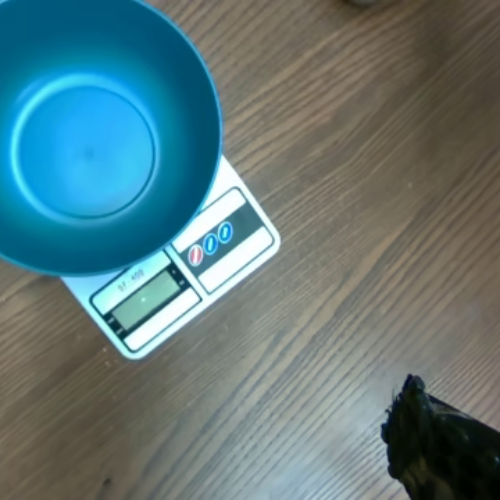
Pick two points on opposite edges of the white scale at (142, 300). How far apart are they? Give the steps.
Actual span ≈ 15.1 cm
Edges: (96, 322), (256, 202)
Span in pixels = √((256 - 96)² + (322 - 202)²) = 200 px
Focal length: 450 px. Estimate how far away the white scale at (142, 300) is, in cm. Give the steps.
Depth = focal length · actual span / span in pixels = 450 · 15.1 / 200 = 34.0 cm
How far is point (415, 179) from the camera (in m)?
0.378
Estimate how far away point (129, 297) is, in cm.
33.8
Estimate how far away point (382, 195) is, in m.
0.376
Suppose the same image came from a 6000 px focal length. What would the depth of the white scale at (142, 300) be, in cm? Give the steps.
Depth = focal length · actual span / span in pixels = 6000 · 15.1 / 200 = 453.0 cm
